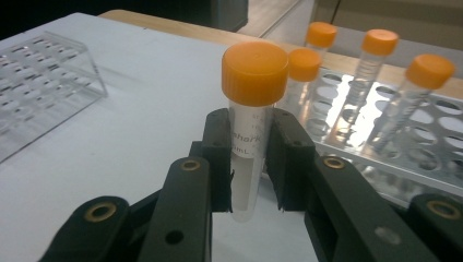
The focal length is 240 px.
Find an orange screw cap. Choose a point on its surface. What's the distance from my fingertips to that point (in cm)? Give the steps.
Where the fingertips would meet: at (250, 144), depth ≈ 11.2 cm
Orange screw cap: at (381, 39), depth ≈ 15.8 cm
Ahead = object depth − fingertip depth = 15.8 − 11.2 = 4.6 cm
Right of the fingertips ≈ 9.2 cm
Down from the fingertips ≈ -6.8 cm
Total distance = √(ahead² + right² + down²) = √(4.6² + 9.2² + (-6.8)²) = 12.3 cm
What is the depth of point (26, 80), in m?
0.237
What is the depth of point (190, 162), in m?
0.075
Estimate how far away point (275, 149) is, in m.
0.087
